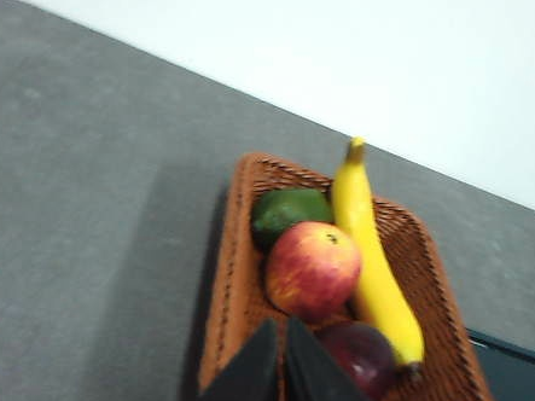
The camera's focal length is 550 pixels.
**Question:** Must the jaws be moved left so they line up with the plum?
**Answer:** No.

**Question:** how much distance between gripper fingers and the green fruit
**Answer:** About 31.8 cm.

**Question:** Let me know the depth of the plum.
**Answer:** About 33.1 cm.

